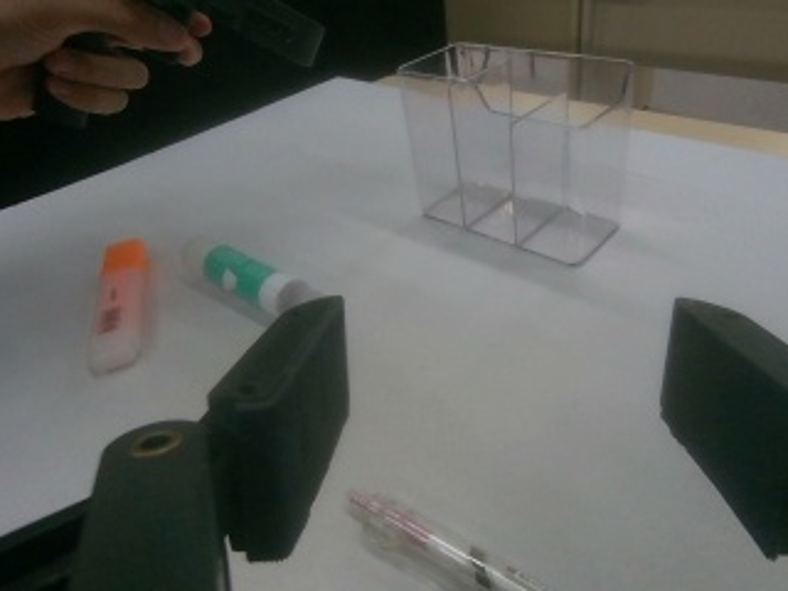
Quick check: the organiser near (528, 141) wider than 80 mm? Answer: Yes
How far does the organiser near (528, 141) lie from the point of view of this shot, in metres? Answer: About 0.284 m
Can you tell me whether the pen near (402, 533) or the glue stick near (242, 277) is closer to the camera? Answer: The pen
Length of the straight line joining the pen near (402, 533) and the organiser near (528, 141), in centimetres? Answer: About 19.9 cm
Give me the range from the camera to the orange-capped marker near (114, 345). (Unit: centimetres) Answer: About 28.2 cm
